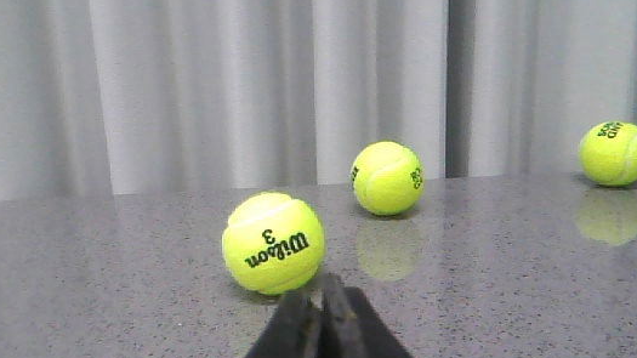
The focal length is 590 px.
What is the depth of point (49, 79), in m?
0.662
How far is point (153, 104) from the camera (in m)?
0.667
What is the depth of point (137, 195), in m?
0.669
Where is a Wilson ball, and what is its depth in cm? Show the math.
Location: (272, 242)
Endpoints: (225, 260), (321, 224)
Size in pixels = sqrt((321 - 225)^2 + (260 - 224)^2) = 103 px
Actual size: about 6.7 cm
Depth = focal length * actual size / size in pixels = 590 * 6.7 / 103 = 38.4 cm
